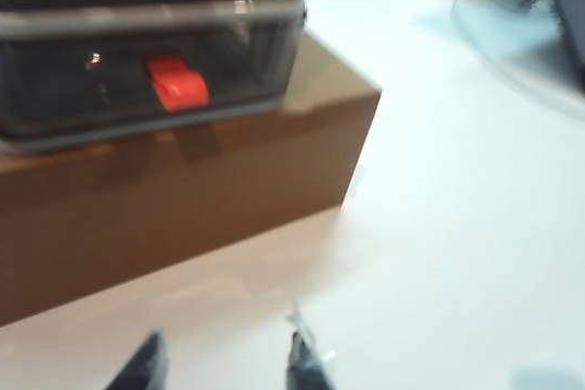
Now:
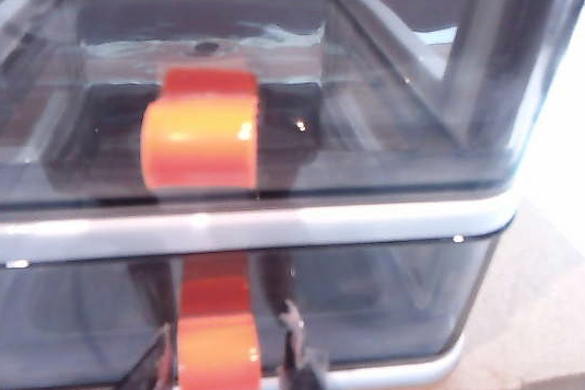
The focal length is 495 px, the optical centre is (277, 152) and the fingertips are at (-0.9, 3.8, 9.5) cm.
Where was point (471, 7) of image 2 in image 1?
out of view
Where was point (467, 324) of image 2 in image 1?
[290, 79]
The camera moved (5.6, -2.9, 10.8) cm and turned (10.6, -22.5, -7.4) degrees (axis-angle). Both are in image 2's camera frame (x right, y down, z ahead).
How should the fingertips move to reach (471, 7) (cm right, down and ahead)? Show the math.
In image 1: out of view, so can't triangulate
Depth by eye ≈ 8.7 cm
Right of the camera = (x − centre x) × depth / focal length = (471 − 277) × 8.7 / 495 = 3.4 cm
Down from the camera = (y − centre y) × depth / focal length = (7 − 152) × 8.7 / 495 = -2.5 cm
Offset = (right, down, depth) − fingertips = (3.4, -2.5, 8.7) − (-0.9, 3.8, 9.5) = (4.3, -6.3, -0.8) cm
Between the fingers? no
